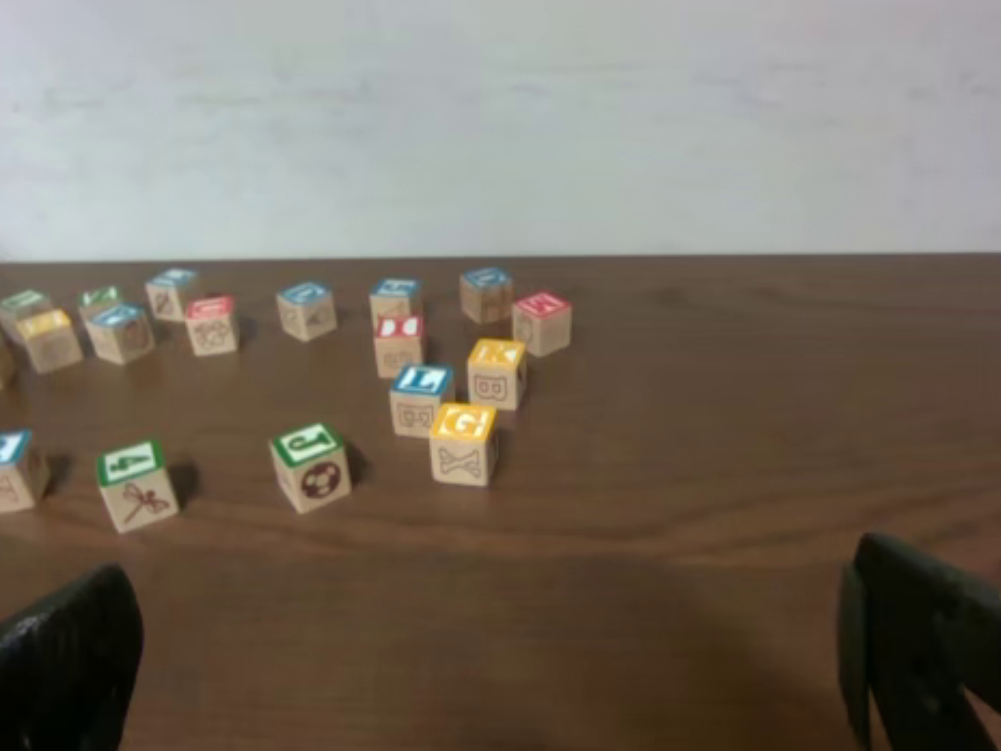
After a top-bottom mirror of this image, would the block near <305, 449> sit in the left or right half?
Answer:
left
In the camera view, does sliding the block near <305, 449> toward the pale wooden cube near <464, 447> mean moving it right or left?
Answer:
right
